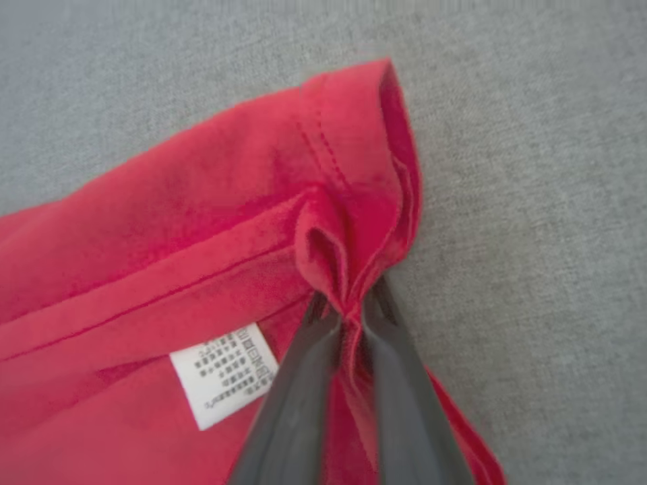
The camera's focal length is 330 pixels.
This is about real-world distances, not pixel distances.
the point at (152, 62) to the point at (1, 165) dist: 4 inches.
more remote of the point at (176, 353) and the point at (392, 162): The point at (176, 353).
the point at (1, 165) behind the point at (152, 62) (depth): 1 inch.
the point at (232, 285) z distance from camera: 4 inches.
the point at (342, 121) distance from viewpoint: 3 inches.
the point at (224, 329) depth (from camera): 4 inches.
